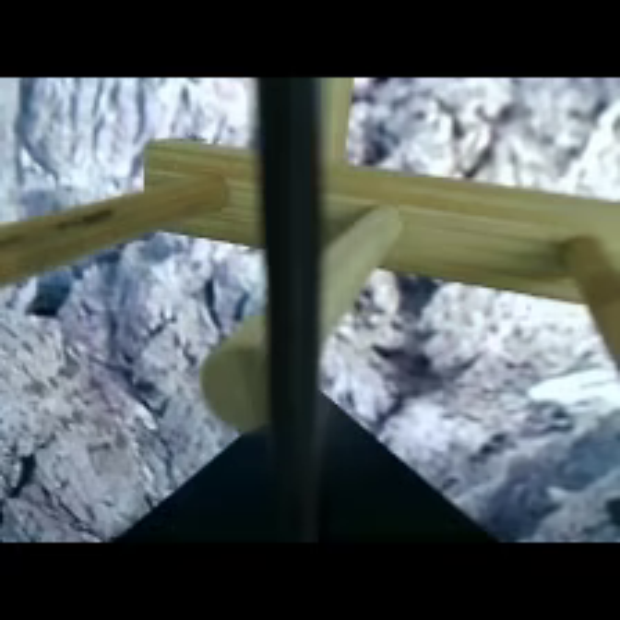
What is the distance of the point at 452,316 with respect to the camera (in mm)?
164

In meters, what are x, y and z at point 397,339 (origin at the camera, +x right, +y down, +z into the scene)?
(0.028, 0.005, 0.170)

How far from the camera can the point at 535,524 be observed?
6.90 inches

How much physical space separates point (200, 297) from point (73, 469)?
0.08m

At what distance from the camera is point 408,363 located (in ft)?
0.56

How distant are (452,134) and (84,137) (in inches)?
3.77

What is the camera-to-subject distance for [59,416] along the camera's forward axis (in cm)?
20.5

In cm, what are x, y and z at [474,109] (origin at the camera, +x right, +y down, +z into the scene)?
(4.3, -4.9, 15.3)

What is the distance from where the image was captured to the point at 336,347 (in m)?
0.17

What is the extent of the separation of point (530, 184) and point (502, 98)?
0.02 metres

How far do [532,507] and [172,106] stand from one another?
0.458 ft

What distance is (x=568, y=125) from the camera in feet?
0.49

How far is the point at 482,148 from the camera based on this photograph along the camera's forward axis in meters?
0.15

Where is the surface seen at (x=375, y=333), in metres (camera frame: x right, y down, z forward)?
(0.022, 0.003, 0.171)

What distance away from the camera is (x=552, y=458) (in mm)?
169

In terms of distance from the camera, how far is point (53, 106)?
0.583ft

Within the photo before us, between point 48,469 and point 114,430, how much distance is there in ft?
0.10
